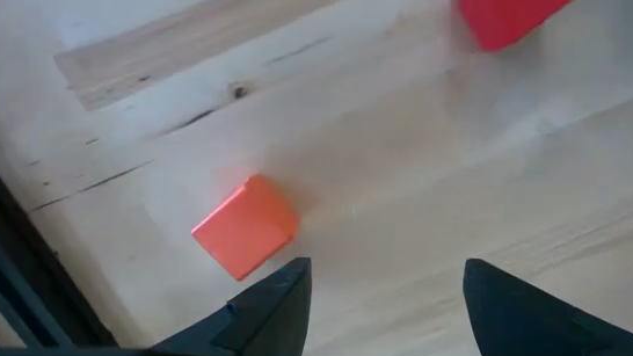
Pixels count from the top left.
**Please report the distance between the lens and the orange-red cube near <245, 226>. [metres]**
0.148 metres

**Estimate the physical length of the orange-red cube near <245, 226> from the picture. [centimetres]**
4.3 centimetres

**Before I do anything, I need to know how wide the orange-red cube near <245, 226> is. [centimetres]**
2.8 centimetres

